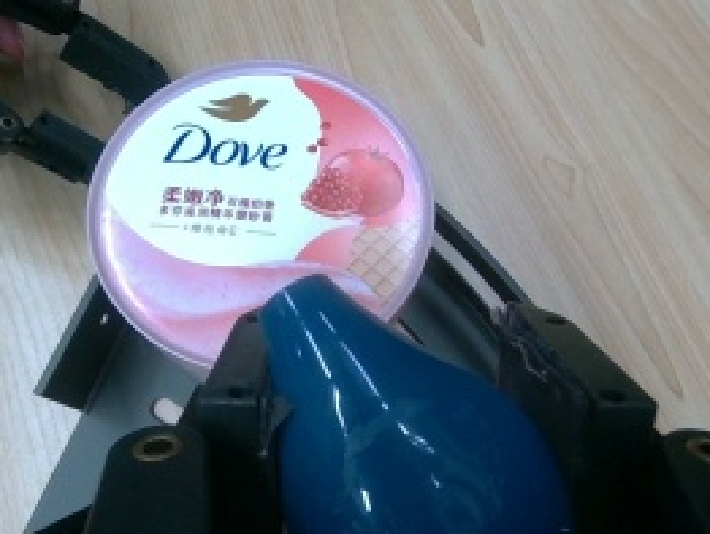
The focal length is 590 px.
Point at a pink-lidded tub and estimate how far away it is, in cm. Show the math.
Position in the image: (258, 185)
Edge pixels: (92, 254), (417, 159)
Size in pixels = √((417 - 92)² + (254 - 159)²) = 339 px
Actual size ≈ 9.4 cm
Distance = focal length × actual size / size in pixels = 590 × 9.4 / 339 = 16.4 cm
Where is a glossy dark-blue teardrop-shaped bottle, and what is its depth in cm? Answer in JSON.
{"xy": [426, 505], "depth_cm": 6.9}
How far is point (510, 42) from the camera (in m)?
0.272
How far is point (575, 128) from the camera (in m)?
0.259
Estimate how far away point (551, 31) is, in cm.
27.4
